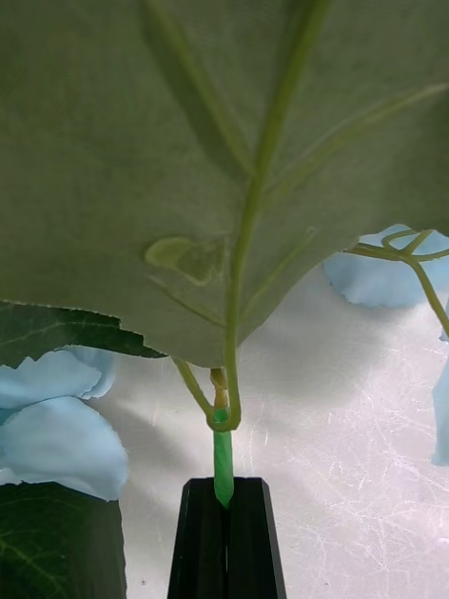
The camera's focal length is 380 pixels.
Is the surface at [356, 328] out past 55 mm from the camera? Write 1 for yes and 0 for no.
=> 1
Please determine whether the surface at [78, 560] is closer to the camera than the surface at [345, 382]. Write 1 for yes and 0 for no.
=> 1
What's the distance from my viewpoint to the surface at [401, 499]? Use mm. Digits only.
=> 123
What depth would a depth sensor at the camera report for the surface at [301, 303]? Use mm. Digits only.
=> 114
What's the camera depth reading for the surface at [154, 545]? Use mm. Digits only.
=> 135
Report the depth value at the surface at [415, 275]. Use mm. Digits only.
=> 110
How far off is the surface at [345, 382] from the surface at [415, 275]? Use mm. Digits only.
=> 38
